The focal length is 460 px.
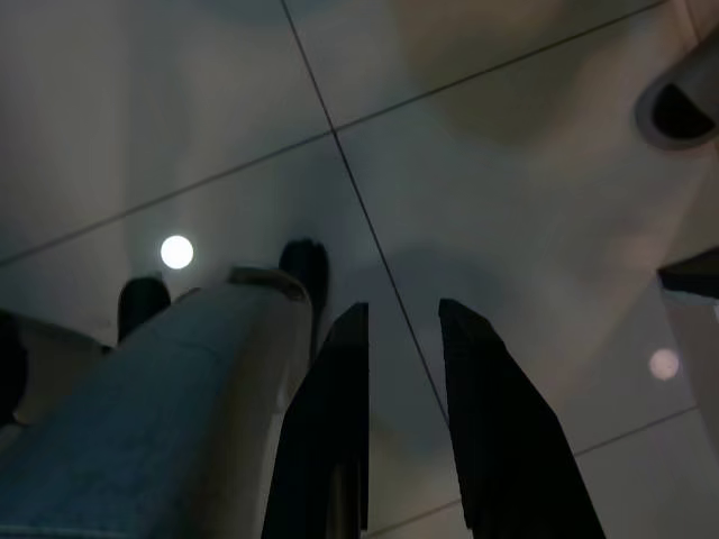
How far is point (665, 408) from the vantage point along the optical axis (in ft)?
2.213

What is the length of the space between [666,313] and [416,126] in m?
0.460

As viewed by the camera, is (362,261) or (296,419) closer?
(296,419)

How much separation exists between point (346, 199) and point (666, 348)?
0.523 metres

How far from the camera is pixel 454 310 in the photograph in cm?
9.6

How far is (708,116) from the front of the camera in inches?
24.11

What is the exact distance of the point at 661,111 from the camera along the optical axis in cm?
63.9

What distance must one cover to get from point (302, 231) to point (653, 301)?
525mm

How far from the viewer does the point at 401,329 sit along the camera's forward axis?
649 millimetres

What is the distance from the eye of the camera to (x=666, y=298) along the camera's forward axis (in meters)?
0.661

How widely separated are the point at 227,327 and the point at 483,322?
0.135 m

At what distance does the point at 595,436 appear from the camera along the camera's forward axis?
2.224 ft

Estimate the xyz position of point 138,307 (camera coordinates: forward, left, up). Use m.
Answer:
(0.612, 0.298, -0.054)

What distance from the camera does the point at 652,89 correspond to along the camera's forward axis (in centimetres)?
64.0

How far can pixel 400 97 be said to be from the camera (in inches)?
25.03

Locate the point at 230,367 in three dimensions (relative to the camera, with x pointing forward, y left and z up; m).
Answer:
(0.173, 0.049, -0.038)

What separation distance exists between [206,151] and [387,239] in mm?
286

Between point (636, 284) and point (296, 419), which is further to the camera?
point (636, 284)

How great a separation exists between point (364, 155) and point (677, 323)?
0.522 metres

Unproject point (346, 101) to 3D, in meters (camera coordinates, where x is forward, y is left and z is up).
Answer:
(0.638, 0.017, 0.235)

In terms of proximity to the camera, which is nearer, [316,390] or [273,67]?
[316,390]
